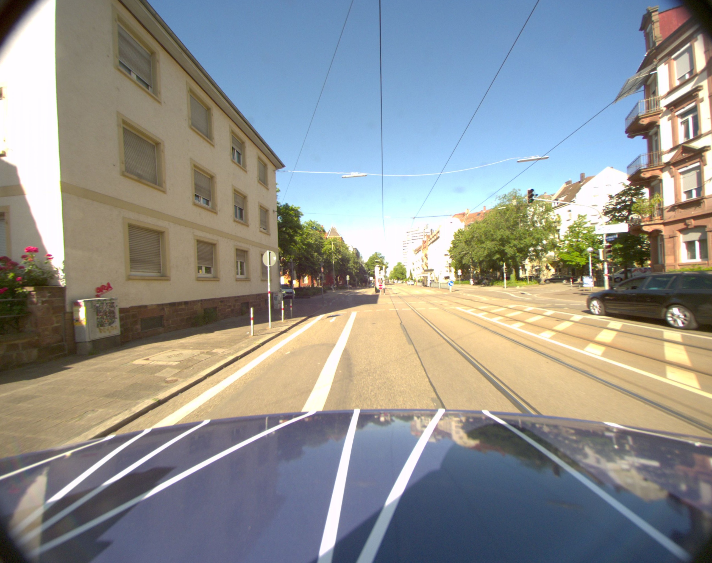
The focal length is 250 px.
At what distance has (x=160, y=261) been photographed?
27.7 ft

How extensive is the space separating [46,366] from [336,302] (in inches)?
703

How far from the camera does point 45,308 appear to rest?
5472mm

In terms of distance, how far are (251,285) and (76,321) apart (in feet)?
27.2

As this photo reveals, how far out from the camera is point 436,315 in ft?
41.2

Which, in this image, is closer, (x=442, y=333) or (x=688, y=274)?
(x=442, y=333)

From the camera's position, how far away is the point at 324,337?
819 cm

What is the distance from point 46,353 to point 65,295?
1301 millimetres

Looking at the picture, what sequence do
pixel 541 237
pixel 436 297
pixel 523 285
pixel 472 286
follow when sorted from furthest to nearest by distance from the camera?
pixel 472 286 → pixel 523 285 → pixel 541 237 → pixel 436 297

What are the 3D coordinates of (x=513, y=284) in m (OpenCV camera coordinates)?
(21.46, 0.01, 34.43)

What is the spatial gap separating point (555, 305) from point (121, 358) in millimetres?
19406

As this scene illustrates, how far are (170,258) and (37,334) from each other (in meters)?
3.93

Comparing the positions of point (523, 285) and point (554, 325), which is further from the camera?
point (523, 285)

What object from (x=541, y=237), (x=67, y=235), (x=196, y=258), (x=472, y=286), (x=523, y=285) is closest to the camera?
(x=67, y=235)

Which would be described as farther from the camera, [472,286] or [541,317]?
[472,286]

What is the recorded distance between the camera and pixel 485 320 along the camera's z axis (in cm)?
1036

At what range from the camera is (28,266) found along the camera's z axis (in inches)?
211

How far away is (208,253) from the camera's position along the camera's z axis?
10872mm

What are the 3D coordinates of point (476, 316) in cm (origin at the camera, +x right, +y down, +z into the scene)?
(557, 148, 1169)

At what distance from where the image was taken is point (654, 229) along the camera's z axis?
16.7m

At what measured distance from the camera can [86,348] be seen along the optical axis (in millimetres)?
5884

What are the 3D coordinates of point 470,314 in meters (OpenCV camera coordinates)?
(5.57, 1.47, 12.25)

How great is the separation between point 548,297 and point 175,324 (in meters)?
25.5
